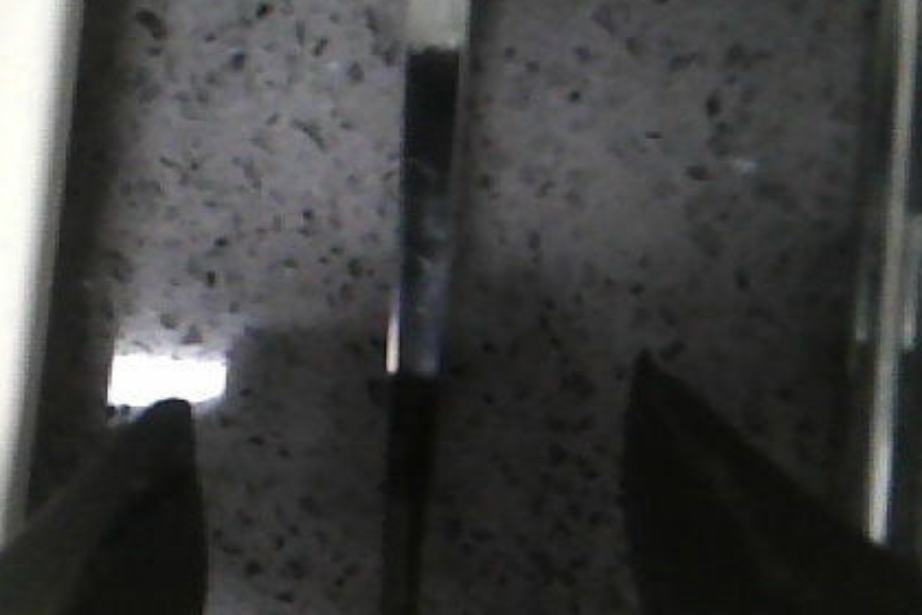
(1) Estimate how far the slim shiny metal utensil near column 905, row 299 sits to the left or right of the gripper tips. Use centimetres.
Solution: 5.7 cm right, approximately.
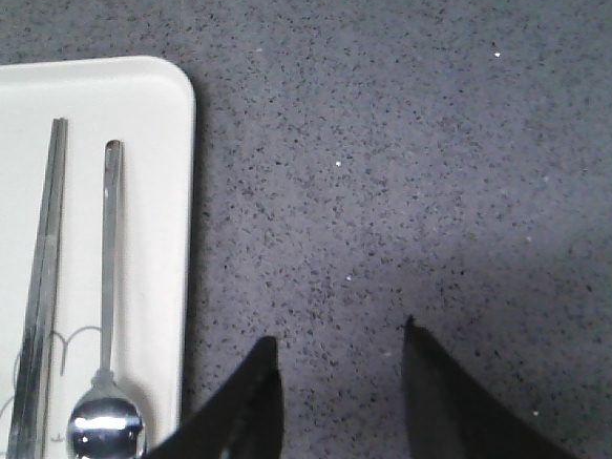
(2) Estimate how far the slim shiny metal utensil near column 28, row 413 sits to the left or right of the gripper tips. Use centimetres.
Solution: 14.9 cm left, approximately.
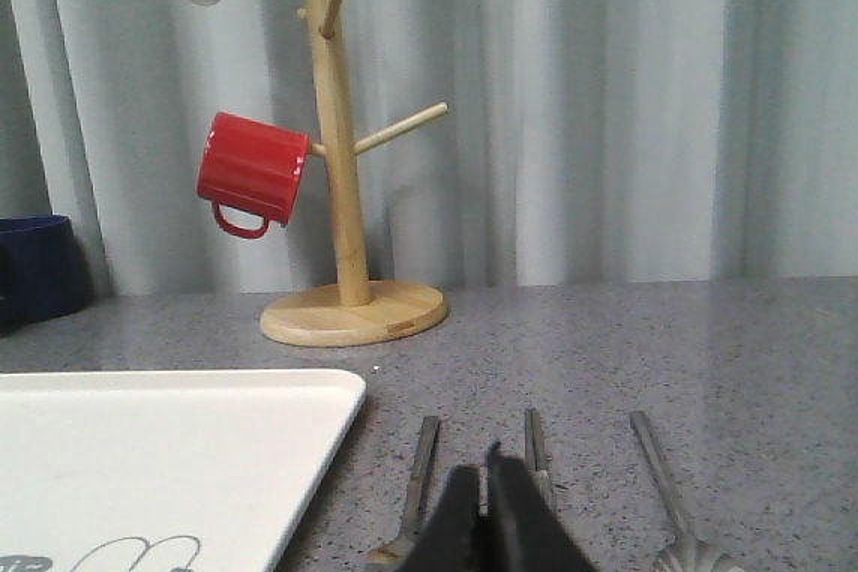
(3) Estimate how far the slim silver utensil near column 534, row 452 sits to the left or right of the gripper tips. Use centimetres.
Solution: 2.5 cm right, approximately.
